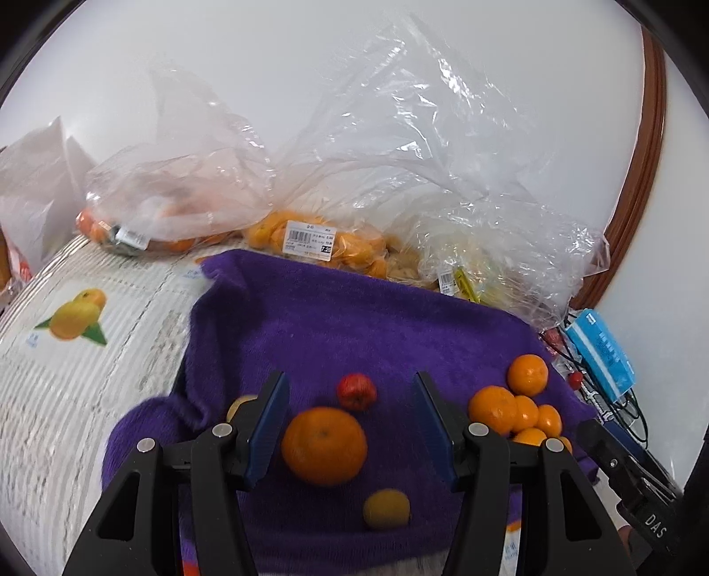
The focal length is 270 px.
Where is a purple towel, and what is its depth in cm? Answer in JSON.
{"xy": [318, 324], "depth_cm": 22.4}
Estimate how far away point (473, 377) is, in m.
0.23
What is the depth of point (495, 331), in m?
0.29
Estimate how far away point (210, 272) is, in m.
0.18
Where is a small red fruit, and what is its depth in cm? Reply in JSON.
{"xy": [355, 388], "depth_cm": 16.2}
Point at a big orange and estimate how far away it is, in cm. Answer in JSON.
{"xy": [323, 446], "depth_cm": 11.5}
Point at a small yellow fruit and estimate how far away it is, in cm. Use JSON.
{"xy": [387, 508], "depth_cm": 10.4}
